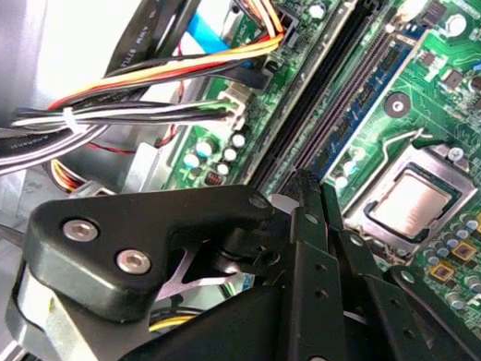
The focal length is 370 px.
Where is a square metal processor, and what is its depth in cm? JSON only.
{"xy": [414, 202], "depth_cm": 19.2}
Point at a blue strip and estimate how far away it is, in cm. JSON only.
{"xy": [211, 43], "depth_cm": 12.7}
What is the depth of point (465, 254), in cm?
20.5
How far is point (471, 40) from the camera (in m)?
0.155
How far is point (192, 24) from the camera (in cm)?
12.4
